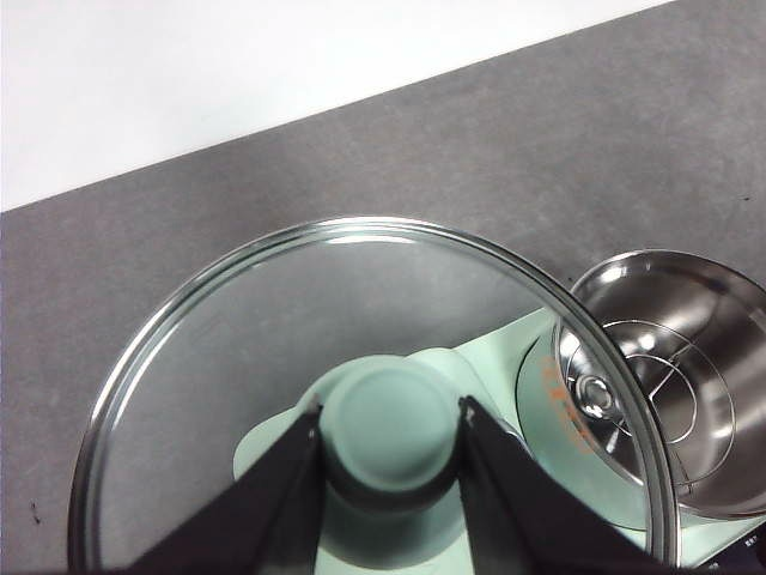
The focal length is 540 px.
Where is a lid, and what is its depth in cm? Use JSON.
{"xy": [309, 300], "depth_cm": 51.7}
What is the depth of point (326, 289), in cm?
52.4
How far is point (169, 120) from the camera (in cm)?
50.3
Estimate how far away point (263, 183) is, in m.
0.53
